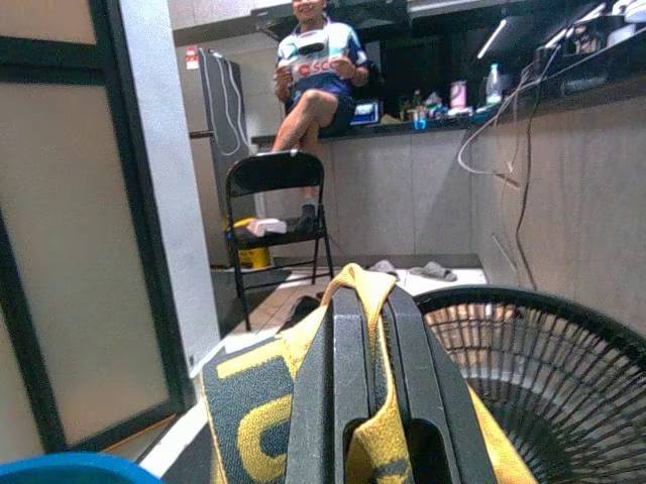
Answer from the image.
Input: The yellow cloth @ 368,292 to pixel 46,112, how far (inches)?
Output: Around 42.0 inches
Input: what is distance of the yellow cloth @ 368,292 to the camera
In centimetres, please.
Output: Around 9.5 centimetres
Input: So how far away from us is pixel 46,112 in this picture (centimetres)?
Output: Around 91.0 centimetres
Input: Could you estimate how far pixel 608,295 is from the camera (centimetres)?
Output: Around 60.8 centimetres
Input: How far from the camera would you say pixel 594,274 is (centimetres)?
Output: Around 66.3 centimetres
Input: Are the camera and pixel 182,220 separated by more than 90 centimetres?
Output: Yes
